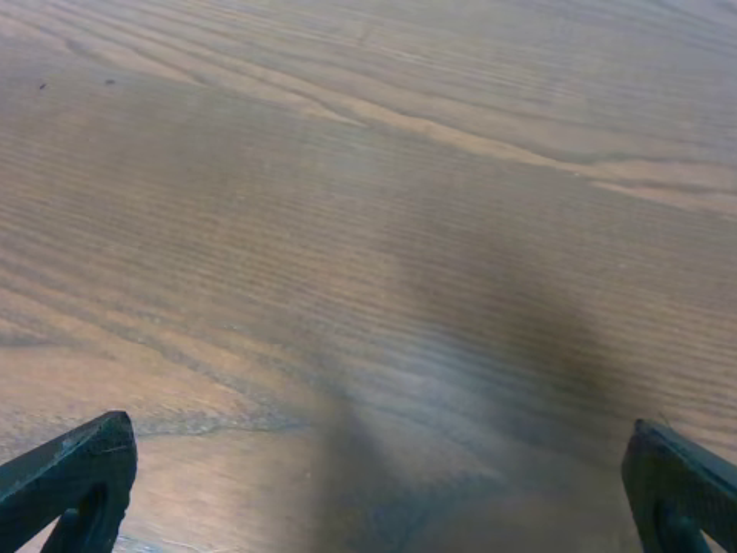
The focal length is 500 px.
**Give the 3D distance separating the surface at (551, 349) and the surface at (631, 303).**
Estimated: 2in.

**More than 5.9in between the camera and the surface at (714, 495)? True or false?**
false

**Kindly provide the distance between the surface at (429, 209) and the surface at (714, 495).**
Straight line: 8in.

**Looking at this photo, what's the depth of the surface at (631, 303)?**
Looks like 10in.

